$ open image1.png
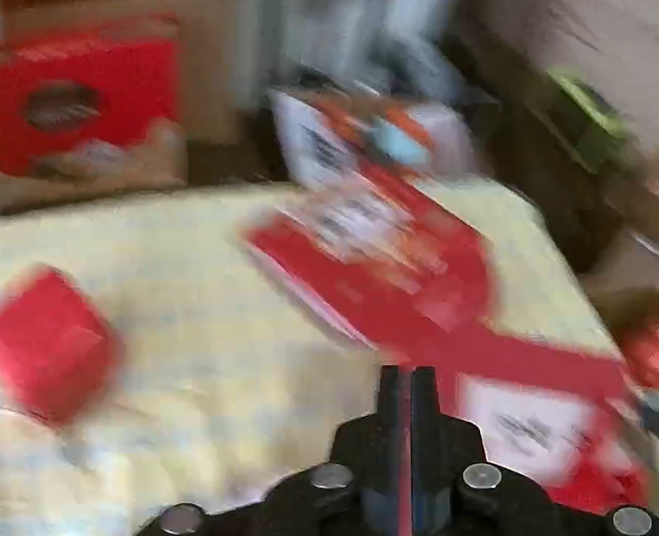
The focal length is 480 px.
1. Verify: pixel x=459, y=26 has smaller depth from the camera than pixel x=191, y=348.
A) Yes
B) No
B
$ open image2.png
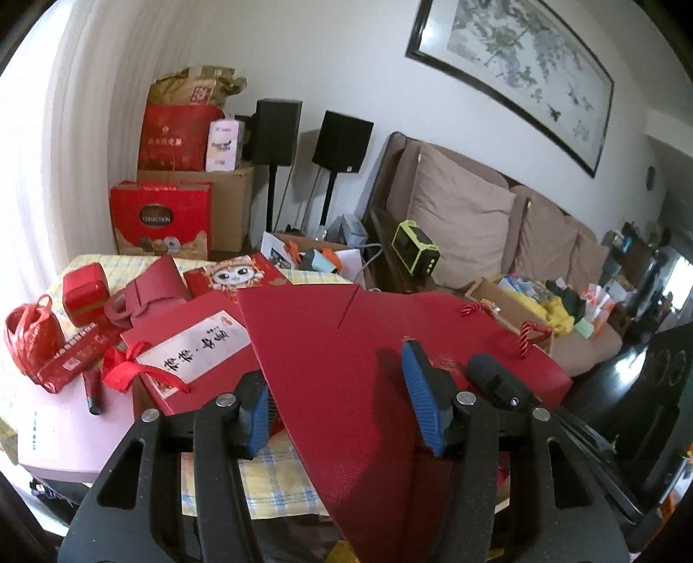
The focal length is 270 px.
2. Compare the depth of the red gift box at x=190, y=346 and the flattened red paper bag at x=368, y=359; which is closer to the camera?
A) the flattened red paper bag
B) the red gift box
A
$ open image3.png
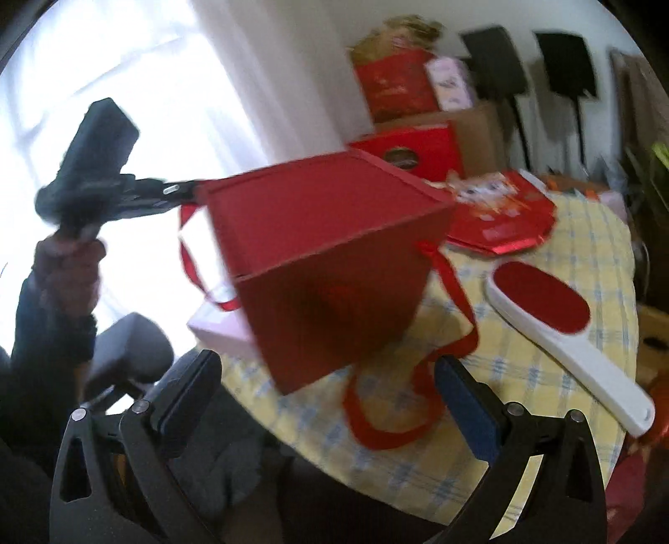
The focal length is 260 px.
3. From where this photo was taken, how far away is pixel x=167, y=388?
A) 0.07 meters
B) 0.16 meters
A
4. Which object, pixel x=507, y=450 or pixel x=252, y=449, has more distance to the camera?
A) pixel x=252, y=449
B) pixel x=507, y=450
A
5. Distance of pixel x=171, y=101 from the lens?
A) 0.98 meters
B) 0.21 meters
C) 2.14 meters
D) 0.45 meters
D
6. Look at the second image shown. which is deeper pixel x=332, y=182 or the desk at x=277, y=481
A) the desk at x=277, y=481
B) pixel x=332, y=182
B
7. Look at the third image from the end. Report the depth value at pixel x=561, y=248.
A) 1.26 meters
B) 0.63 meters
B
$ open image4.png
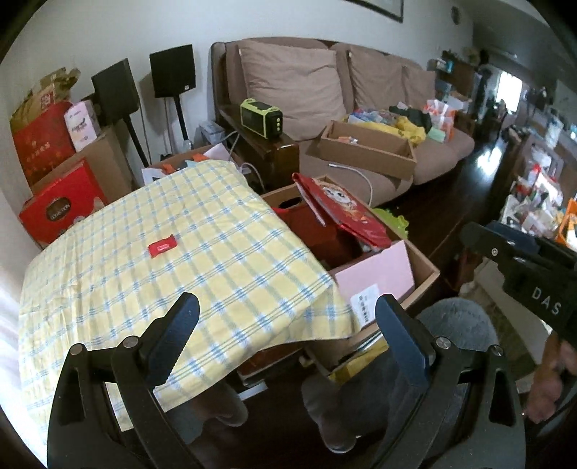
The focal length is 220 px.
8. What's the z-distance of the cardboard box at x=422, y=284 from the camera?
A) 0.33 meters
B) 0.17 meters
A
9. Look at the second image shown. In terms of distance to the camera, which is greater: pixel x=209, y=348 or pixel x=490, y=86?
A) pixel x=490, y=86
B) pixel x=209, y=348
A
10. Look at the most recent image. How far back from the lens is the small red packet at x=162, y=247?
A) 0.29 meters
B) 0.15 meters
A
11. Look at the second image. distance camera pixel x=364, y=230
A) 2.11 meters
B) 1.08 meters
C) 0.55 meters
B
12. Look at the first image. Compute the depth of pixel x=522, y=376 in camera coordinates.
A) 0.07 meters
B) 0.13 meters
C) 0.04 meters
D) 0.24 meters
D
